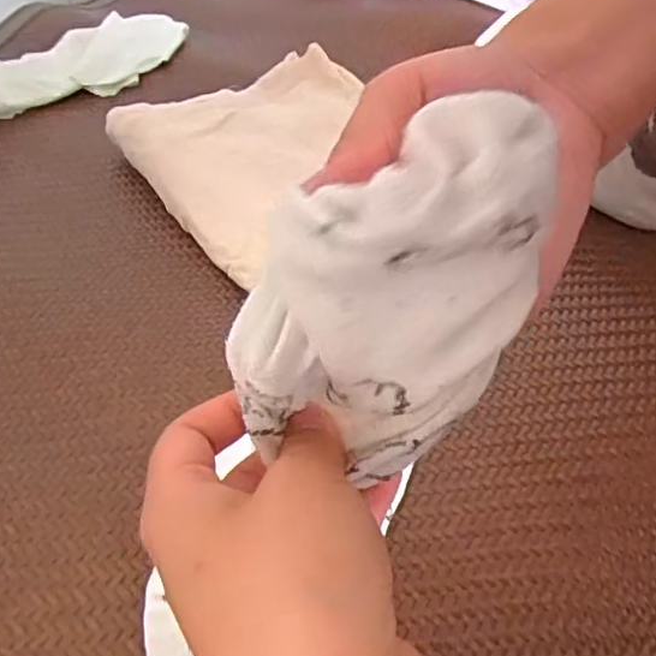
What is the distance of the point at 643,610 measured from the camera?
275 millimetres

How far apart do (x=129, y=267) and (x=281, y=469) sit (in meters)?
0.298

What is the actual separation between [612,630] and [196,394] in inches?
8.45

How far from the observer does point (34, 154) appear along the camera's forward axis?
54.8cm

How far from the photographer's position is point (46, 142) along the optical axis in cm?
56.5

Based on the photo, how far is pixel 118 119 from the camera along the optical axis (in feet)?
1.634

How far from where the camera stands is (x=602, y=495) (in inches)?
12.35

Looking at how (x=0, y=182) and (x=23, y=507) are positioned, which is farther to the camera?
(x=0, y=182)

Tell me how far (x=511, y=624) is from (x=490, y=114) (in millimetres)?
208

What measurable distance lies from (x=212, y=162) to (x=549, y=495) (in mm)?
296

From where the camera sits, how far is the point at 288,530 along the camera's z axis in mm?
152

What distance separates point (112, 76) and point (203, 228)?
0.282m

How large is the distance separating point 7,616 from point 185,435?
0.135 meters

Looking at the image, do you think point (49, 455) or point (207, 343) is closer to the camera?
point (49, 455)

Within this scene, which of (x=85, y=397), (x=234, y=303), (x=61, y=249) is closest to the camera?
(x=85, y=397)

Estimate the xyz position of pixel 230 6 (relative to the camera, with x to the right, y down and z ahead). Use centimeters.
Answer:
(-11.1, -36.3, 77.2)

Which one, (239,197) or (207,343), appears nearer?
(207,343)

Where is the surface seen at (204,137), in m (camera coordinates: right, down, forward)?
(-0.086, -0.133, 0.476)

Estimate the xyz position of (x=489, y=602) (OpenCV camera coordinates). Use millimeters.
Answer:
(64, 110, 276)

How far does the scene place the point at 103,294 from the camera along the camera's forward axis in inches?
16.42

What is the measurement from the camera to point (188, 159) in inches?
18.03

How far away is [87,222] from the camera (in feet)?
1.558

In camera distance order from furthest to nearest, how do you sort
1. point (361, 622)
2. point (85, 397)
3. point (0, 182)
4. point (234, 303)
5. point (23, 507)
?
point (0, 182) > point (234, 303) > point (85, 397) > point (23, 507) > point (361, 622)
